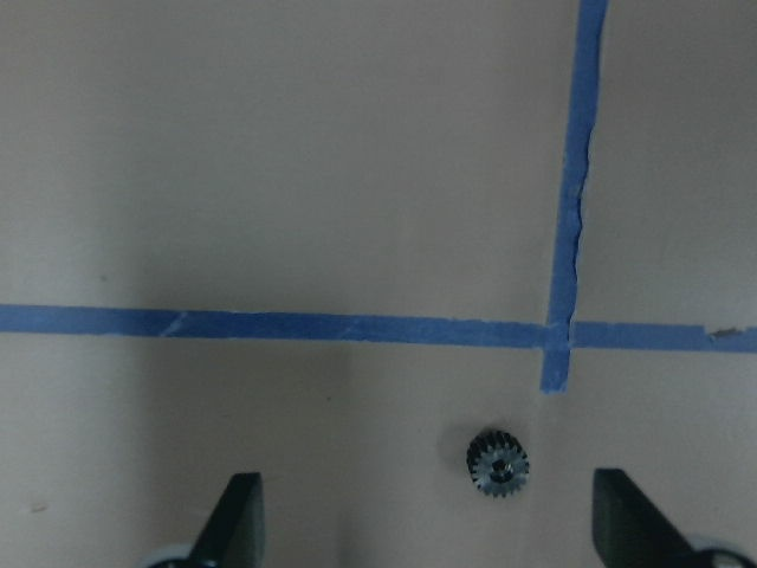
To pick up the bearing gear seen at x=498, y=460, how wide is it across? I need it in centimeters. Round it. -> 2 cm.
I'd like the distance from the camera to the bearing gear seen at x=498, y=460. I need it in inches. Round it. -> 8 in.
